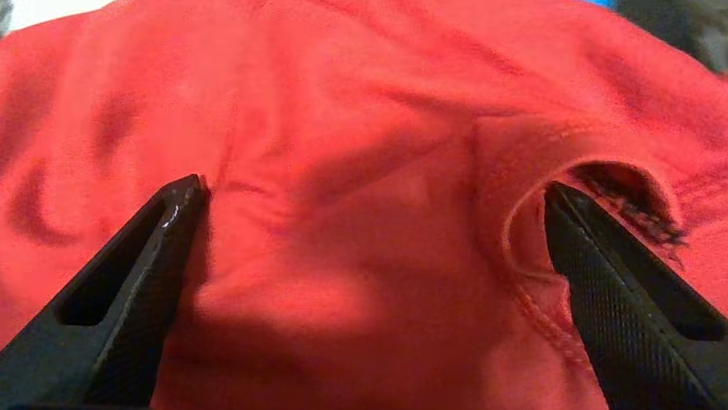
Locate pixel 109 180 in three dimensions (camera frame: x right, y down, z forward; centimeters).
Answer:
(-6.7, -0.6, 11.8)

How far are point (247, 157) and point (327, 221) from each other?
27mm

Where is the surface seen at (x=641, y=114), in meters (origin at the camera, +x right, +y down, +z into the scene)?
(0.070, -0.023, 0.123)

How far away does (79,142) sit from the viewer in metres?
0.120

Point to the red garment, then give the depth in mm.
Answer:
[337,94], 121 mm

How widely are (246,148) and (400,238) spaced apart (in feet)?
0.149

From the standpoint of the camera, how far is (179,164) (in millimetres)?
119

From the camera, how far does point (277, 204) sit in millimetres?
114

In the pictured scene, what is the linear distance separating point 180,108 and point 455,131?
0.074 m

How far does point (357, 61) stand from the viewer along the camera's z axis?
0.125 metres

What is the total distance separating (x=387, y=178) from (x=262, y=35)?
0.054m

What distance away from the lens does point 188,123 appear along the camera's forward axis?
124mm

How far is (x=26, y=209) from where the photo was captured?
0.117 m

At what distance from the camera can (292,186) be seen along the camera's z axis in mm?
116

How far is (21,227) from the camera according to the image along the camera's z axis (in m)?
0.115
